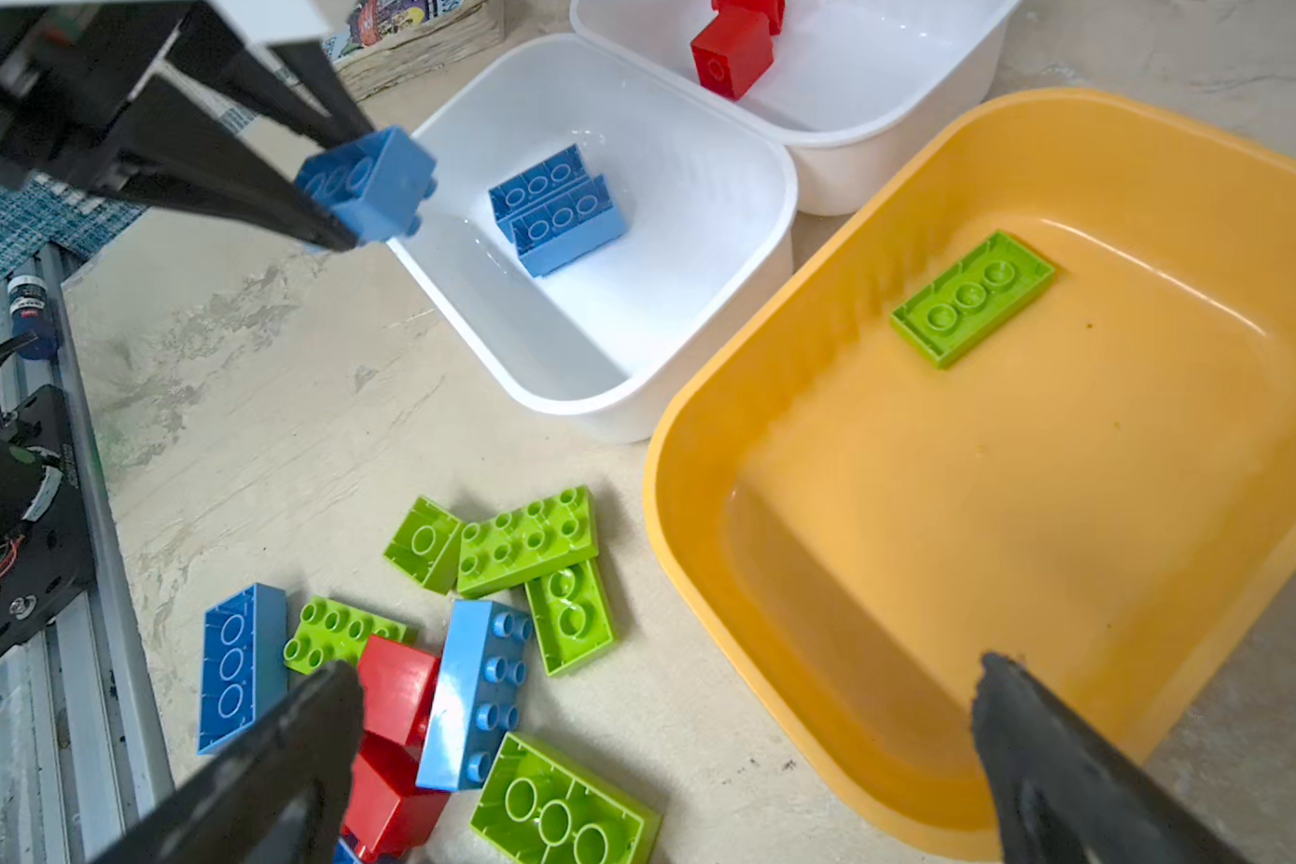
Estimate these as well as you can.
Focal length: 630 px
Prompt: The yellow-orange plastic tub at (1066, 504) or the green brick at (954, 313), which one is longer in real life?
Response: The yellow-orange plastic tub

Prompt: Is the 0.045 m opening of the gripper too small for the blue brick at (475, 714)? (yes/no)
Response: No

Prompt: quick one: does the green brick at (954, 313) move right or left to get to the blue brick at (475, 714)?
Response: Left

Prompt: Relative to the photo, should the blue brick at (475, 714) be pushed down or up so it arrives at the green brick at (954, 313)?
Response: Up

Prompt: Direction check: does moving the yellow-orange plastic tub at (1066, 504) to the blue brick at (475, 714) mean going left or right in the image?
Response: Left

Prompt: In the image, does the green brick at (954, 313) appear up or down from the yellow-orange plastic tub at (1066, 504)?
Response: Up

